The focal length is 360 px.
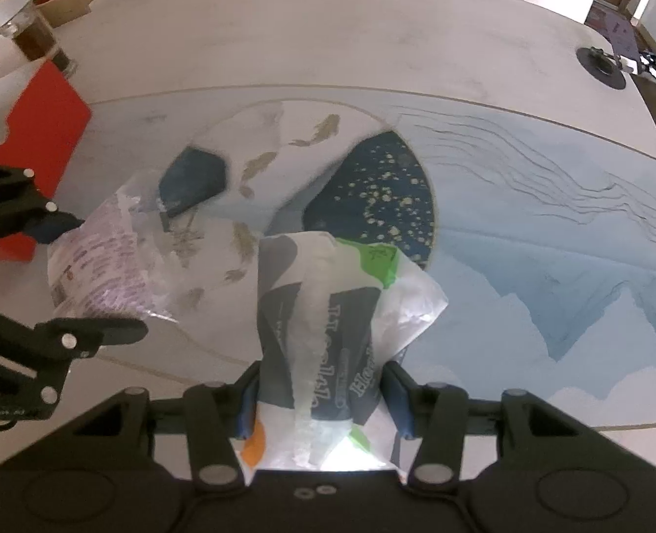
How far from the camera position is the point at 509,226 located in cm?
26.0

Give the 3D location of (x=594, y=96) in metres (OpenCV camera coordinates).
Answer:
(0.311, -0.202, 0.314)

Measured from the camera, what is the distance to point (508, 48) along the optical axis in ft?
1.11

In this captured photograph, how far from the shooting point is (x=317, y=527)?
0.04 metres

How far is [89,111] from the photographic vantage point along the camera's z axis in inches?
13.49

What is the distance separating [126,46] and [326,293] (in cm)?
51.6

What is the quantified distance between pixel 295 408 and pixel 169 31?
0.51 metres

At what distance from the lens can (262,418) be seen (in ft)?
0.35

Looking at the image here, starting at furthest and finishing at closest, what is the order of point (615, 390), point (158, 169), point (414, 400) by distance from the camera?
point (158, 169), point (615, 390), point (414, 400)

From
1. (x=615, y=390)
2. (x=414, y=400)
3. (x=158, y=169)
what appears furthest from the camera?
(x=158, y=169)

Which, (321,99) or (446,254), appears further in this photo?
(321,99)

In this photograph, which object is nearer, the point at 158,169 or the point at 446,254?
the point at 446,254

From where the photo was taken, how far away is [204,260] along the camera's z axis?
271 millimetres

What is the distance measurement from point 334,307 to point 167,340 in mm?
191

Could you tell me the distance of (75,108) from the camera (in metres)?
0.32

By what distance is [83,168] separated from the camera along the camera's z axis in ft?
1.05

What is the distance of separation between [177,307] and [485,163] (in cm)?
27.2

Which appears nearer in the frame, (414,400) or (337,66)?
(414,400)

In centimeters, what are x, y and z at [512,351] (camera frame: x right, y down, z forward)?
(13.1, 5.9, 23.3)

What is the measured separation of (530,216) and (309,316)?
23.4 centimetres

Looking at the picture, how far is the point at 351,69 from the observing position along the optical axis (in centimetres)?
33.0

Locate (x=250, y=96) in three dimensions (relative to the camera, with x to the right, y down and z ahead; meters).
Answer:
(-0.075, -0.165, 0.327)

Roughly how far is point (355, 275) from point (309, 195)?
179 mm
